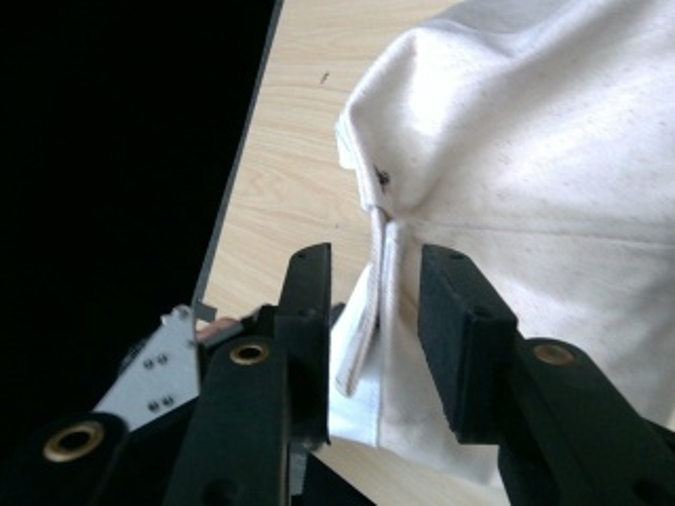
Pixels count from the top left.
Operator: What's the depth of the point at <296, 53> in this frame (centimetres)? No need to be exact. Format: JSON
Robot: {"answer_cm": 54}
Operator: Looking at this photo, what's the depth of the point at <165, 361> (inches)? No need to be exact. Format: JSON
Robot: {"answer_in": 9}
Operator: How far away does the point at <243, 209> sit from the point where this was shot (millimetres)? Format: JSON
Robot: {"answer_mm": 569}
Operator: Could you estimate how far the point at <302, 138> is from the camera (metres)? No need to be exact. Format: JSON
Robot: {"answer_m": 0.52}
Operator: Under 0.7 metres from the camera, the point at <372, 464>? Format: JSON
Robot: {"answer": true}
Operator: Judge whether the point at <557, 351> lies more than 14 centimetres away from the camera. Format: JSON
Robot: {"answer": false}
